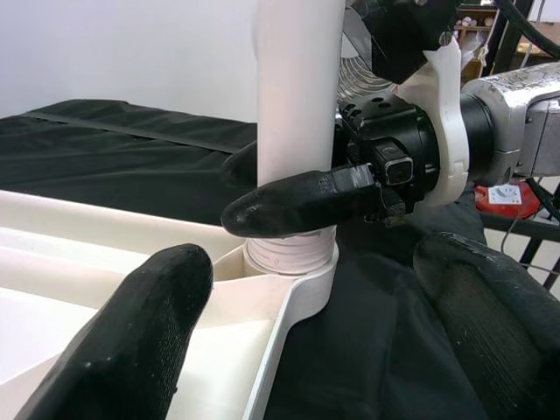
depth of the spot at (194, 181)
[A] 18.3 cm [B] 34.6 cm
Answer:
B
depth of the spot at (241, 243)
[A] 14.4 cm [B] 8.8 cm [C] 5.4 cm [D] 23.6 cm
Answer:
D
depth of the spot at (134, 248)
[A] 24.4 cm [B] 47.4 cm
Answer:
A
depth of the spot at (525, 314)
[A] 6.3 cm [B] 2.0 cm [C] 2.9 cm [D] 4.2 cm
Answer:
A
depth of the spot at (183, 189)
[A] 15.5 cm [B] 71.7 cm [C] 33.3 cm [D] 7.2 cm
Answer:
C
depth of the spot at (269, 110)
[A] 16.7 cm [B] 7.2 cm [C] 11.0 cm [D] 4.8 cm
Answer:
A
Give an estimate of the distance between the spot at (10, 135) and the spot at (525, 314).
[A] 53.7 cm [B] 98.9 cm [C] 182.0 cm [D] 335.1 cm
Answer:
A
Guess how far the spot at (10, 135) is from the lens.
[A] 64.7 cm [B] 43.1 cm
Answer:
B
